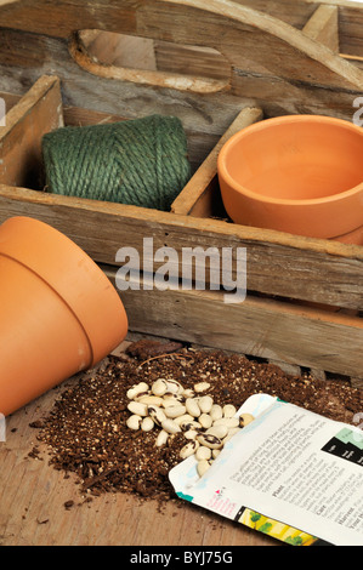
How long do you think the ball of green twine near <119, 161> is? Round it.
12 cm

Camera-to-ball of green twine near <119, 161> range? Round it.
113 cm

